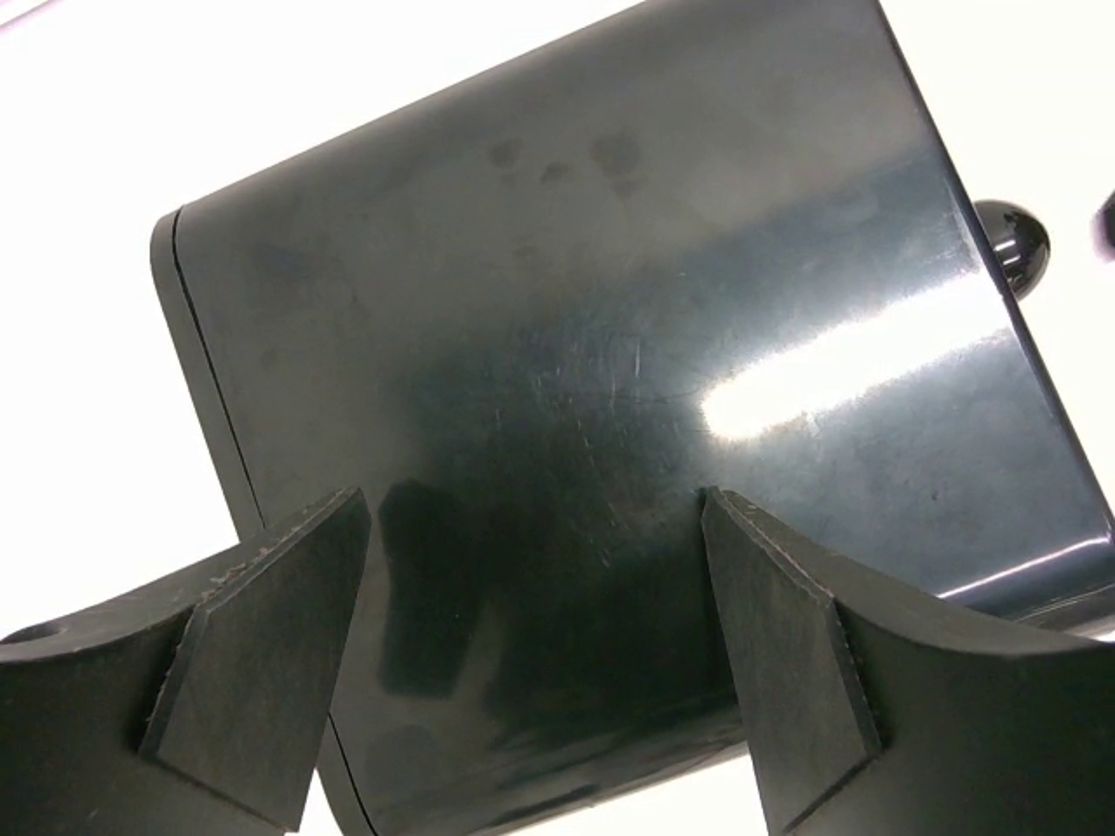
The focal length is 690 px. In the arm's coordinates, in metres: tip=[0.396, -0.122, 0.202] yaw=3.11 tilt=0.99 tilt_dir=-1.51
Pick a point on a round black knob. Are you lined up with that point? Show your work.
Round black knob: pixel (1016, 234)
Where the gripper would land, going straight down: (539, 503)
Gap right in the image ≈ 0.120 m
Gap up in the image ≈ 0.068 m
Image right, in the arm's axes = (cos(yaw), sin(yaw)) = (cos(3.11), sin(3.11)) = (-1.000, 0.032)
Image up, in the arm's axes = (-sin(yaw), cos(yaw)) = (-0.032, -1.000)
Move = gap right × image right + gap up × image up = 0.120 × (-1.000, 0.032) + 0.068 × (-0.032, -1.000) = (-0.122, -0.064) m
Goal = tip + move = (0.396, -0.122) + (-0.122, -0.064) = (0.274, -0.186) m
Distance to move = √((-0.122)² + (-0.064)²) = 0.138 m
Lined up (within 0.02 m)? 0.138 ≥ 0.02, so no
